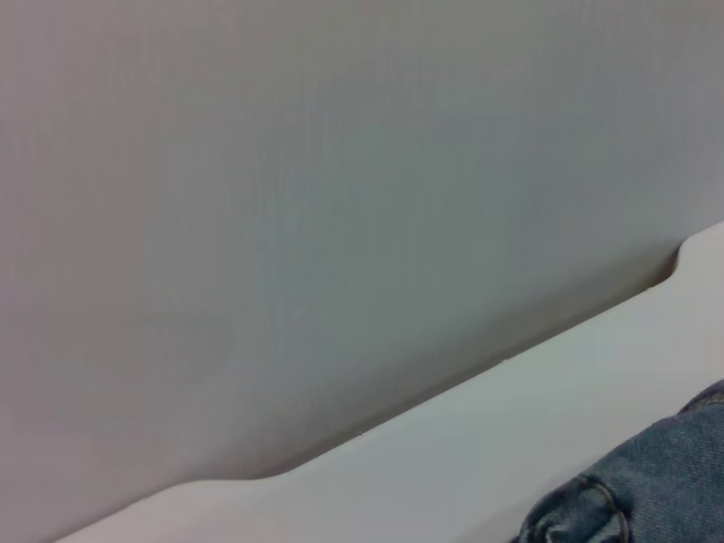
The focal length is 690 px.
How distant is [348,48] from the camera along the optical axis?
0.267 metres

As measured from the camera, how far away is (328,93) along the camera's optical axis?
27.3 cm

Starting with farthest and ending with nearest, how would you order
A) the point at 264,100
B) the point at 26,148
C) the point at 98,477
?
1. the point at 98,477
2. the point at 264,100
3. the point at 26,148

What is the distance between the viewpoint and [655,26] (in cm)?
36.1

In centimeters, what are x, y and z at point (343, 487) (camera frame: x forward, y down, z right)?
(34.9, 10.7, -0.5)

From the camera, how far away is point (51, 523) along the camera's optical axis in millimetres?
320

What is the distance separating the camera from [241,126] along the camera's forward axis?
260 mm

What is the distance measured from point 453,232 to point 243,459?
0.164 meters

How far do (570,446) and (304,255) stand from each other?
17.9 cm

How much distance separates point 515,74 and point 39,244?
0.218 m

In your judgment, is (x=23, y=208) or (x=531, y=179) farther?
(x=531, y=179)

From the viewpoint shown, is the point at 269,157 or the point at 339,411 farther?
the point at 339,411

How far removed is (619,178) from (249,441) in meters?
0.266

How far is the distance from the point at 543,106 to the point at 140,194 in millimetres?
203

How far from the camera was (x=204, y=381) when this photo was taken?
322mm

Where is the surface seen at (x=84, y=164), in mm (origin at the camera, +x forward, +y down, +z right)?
(236, -37, -91)

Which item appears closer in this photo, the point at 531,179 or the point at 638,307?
the point at 531,179

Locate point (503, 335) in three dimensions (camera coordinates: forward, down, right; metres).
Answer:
(0.445, 0.039, 0.097)

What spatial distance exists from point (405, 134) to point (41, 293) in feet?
0.531

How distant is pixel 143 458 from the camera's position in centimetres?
32.9

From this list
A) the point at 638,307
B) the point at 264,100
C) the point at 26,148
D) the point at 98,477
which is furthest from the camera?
the point at 638,307

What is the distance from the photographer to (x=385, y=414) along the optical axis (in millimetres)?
419

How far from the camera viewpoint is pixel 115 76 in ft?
0.739
